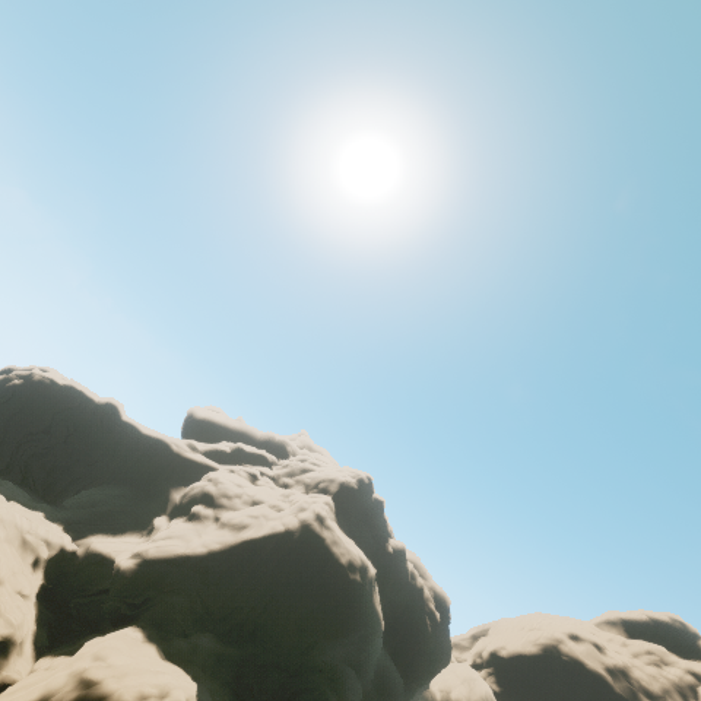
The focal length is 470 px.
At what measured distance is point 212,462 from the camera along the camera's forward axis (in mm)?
50319

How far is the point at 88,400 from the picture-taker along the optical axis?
4826cm

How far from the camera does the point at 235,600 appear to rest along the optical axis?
35276 millimetres

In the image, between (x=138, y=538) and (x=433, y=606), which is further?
(x=433, y=606)

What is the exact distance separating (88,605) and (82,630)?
2.34 metres

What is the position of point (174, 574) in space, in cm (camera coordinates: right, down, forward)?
(-1322, 1698, 3258)

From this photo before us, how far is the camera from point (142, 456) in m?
47.0

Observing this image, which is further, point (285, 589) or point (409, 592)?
point (409, 592)

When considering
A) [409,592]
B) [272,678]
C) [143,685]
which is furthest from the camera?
[409,592]

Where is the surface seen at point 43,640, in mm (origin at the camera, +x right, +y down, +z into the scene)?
(-19032, 18055, 26023)

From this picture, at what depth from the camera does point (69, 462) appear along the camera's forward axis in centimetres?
4517

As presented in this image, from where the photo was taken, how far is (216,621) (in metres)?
33.6

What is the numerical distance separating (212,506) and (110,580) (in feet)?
38.0

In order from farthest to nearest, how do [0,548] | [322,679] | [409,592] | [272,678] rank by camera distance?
[409,592], [322,679], [272,678], [0,548]

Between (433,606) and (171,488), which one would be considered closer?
(171,488)

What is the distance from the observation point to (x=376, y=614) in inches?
1618

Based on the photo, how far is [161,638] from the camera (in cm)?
2819

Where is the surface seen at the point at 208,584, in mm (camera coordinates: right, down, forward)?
(-11222, 18589, 34199)

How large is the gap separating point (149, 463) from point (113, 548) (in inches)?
550

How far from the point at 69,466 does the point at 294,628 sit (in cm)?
2832

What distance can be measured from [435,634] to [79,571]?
154 feet

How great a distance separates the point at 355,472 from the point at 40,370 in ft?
127

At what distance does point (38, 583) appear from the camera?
28.0 m
